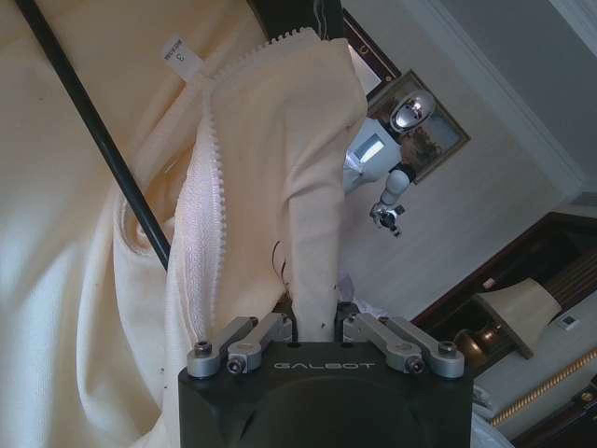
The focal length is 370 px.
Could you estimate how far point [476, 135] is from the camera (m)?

about 3.18 m

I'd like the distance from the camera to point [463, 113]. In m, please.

about 3.16 m

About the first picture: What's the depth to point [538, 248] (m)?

about 3.12 m

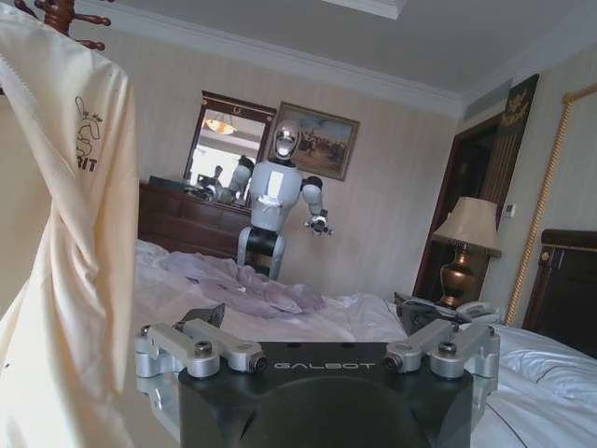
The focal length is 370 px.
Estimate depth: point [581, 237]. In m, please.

about 1.65 m

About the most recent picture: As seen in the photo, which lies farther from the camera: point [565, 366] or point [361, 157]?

point [361, 157]

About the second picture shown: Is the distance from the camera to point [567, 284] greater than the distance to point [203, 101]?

no

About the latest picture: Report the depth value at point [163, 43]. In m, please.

about 3.55 m

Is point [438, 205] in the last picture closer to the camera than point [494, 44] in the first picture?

no

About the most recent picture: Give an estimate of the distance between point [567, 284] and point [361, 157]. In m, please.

about 2.25 m

